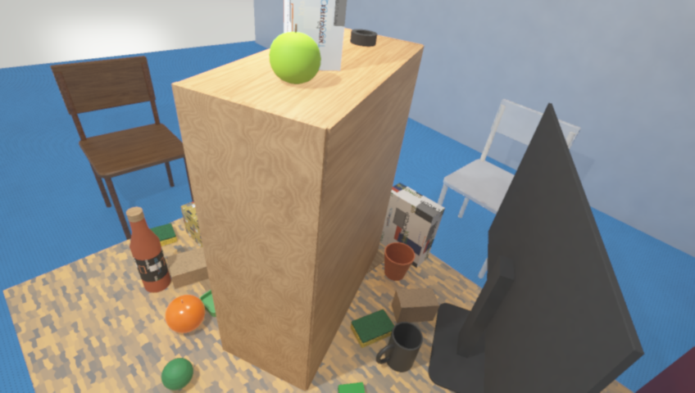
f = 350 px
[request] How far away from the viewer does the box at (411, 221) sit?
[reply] 951 mm
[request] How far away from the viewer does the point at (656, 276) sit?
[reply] 2198 mm
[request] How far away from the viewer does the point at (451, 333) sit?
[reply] 840 mm
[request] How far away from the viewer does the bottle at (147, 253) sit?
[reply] 778 mm
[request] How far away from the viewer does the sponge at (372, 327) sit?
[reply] 811 mm
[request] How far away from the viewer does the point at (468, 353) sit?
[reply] 784 mm
